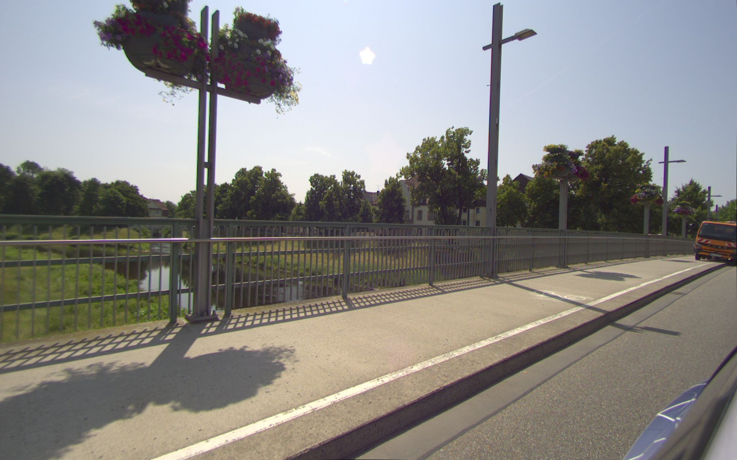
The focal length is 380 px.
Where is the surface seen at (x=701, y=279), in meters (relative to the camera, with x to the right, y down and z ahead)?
(10.71, 1.64, 12.09)

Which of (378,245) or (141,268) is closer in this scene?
(141,268)

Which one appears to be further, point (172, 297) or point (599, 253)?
point (172, 297)

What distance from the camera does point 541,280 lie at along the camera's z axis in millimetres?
9587

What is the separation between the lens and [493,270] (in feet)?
32.9

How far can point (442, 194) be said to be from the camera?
62861mm

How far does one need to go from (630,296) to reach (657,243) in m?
19.3

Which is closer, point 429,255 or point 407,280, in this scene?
point 407,280

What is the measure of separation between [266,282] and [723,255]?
26818 millimetres

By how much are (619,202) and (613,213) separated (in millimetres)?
2922

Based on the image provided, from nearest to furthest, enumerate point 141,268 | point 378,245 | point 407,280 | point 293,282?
point 141,268, point 293,282, point 378,245, point 407,280

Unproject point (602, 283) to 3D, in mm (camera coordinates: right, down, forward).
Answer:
(5862, 1369, 9367)

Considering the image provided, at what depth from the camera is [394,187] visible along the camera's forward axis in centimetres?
7674

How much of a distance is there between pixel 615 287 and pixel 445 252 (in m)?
4.04

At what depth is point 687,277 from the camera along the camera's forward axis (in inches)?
446

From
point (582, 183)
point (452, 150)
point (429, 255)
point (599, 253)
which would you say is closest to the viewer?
point (429, 255)

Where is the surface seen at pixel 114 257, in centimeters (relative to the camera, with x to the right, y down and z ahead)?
(-288, 35, 441)

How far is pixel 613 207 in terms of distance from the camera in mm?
52907

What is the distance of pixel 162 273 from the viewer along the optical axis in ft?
15.3

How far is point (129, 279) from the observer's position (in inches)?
173

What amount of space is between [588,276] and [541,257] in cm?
165

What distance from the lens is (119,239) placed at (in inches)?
168

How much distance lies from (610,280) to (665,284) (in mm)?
1255
